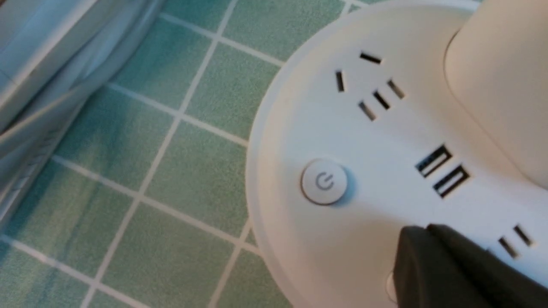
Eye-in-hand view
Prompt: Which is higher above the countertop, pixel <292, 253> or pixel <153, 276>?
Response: Pixel <292, 253>

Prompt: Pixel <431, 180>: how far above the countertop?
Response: 0.031 m

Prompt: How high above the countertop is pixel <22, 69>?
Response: 0.024 m

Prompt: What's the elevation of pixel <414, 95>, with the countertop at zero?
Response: 0.031 m

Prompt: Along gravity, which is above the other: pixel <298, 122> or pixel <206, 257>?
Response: Pixel <298, 122>

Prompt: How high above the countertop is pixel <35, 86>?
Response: 0.019 m

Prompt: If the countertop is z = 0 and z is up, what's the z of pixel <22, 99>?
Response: 0.019 m

